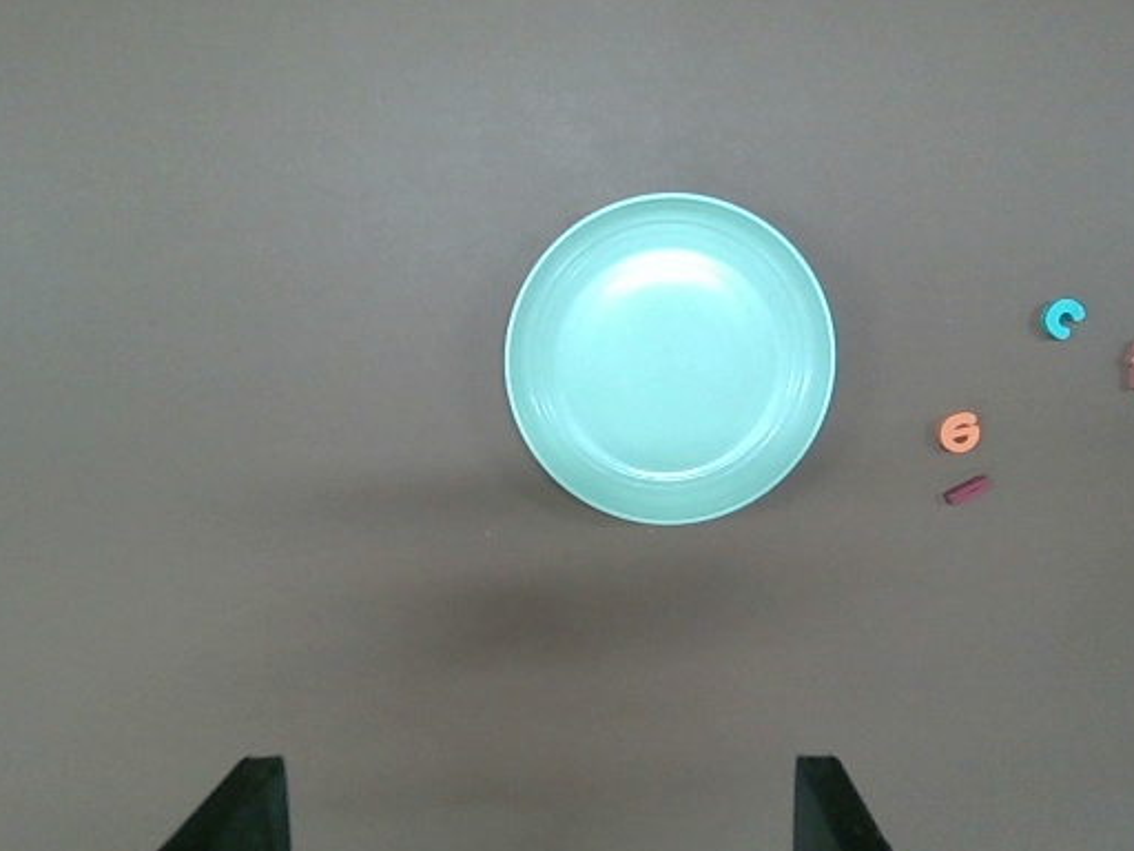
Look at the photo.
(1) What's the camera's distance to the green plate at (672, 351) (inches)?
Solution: approx. 20.9 in
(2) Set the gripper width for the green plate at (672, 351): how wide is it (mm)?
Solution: approx. 196 mm
